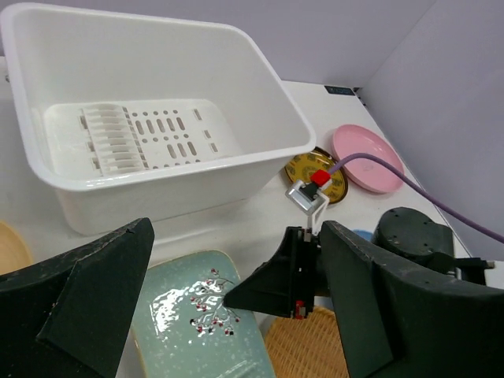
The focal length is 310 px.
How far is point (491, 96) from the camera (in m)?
0.678
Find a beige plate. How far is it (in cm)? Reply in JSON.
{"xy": [14, 252], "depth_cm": 35.3}
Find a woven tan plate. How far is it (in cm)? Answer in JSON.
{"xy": [305, 350], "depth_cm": 42.2}
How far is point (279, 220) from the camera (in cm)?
54.4
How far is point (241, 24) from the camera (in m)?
0.630
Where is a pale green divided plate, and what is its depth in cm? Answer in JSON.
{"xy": [187, 335], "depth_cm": 33.1}
